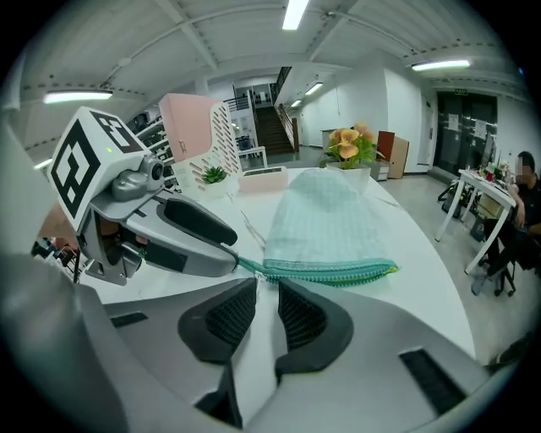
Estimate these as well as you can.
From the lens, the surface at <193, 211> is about 5.3 inches away.
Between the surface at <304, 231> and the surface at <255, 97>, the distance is 227.5 inches.
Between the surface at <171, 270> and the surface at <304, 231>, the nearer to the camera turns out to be the surface at <171, 270>.
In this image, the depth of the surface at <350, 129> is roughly 7.0 inches.
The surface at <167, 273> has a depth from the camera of 5.7 inches.
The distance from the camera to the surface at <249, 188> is 13.5 inches.
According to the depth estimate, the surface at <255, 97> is 150.7 inches from the camera.
